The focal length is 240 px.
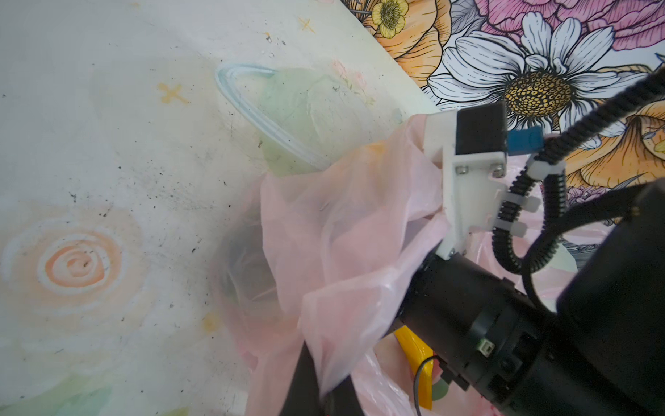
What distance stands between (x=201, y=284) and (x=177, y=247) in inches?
1.15

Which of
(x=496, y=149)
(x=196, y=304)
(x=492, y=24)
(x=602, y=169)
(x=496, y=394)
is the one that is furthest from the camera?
(x=602, y=169)

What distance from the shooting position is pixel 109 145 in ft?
0.528

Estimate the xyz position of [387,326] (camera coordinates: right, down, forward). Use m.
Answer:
(0.019, 0.038, 0.087)

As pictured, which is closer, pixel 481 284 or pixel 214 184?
pixel 481 284

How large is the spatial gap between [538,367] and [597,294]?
0.136 ft

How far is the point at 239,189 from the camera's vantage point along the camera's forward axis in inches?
8.15

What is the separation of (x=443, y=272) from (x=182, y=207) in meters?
0.181

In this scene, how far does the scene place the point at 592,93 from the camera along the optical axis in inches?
16.50

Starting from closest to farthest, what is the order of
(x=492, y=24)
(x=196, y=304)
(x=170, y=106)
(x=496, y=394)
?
(x=496, y=394), (x=196, y=304), (x=170, y=106), (x=492, y=24)

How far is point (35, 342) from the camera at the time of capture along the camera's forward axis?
121 millimetres

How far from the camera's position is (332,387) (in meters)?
0.067

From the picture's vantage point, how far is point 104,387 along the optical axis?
0.131 meters

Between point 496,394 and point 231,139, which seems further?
point 231,139

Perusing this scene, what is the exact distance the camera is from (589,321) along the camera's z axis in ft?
0.317

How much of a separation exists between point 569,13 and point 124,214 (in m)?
0.569

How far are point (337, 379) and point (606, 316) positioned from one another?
0.098m

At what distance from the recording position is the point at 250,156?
222mm

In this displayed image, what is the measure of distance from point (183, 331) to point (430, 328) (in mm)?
154

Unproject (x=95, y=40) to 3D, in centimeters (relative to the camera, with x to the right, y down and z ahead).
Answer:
(-17.9, -11.8, 17.3)

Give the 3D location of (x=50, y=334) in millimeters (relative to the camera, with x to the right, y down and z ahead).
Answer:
(-149, 63, 124)

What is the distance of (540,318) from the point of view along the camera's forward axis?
123 millimetres

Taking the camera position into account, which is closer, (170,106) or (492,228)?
(492,228)
